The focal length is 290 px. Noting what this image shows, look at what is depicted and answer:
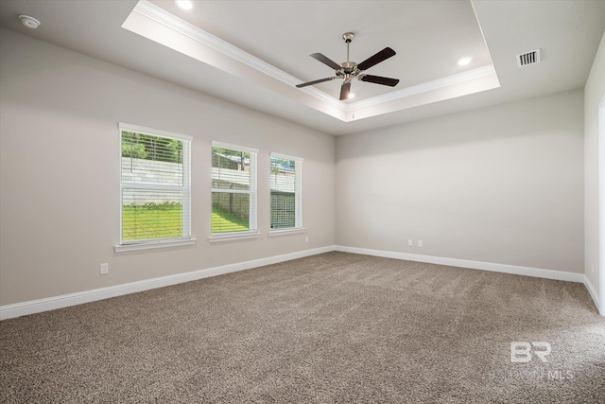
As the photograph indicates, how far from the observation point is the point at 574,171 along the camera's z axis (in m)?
4.26

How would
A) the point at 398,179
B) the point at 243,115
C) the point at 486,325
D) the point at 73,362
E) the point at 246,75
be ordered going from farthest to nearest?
the point at 398,179, the point at 243,115, the point at 246,75, the point at 486,325, the point at 73,362

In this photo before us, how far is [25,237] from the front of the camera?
2.95 meters

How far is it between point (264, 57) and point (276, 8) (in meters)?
1.03

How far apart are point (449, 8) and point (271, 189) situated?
12.4ft

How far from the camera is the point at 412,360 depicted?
2.08 metres

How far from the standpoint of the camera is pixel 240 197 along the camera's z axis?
16.6 ft

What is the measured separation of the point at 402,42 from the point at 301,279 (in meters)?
3.46

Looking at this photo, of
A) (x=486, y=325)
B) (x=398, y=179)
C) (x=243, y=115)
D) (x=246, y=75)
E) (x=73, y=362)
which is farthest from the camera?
(x=398, y=179)

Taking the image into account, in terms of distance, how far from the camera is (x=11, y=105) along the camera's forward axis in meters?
2.88

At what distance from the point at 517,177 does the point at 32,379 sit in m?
6.14

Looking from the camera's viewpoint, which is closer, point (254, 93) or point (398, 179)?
point (254, 93)

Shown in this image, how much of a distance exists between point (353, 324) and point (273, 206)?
10.8 ft

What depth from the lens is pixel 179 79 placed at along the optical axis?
13.0 ft

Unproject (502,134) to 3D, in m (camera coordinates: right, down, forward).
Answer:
(3.33, -1.12, 4.84)

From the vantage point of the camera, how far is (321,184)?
6742 millimetres

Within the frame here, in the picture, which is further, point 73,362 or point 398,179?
point 398,179

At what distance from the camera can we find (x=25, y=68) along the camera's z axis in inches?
117

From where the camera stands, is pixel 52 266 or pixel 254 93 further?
pixel 254 93

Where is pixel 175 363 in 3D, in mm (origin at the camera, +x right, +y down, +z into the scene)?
(-893, 1136, 2041)

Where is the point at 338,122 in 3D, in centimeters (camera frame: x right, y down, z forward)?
(74, -161, 589)

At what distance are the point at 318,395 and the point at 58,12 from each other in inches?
147

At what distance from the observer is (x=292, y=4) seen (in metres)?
2.91
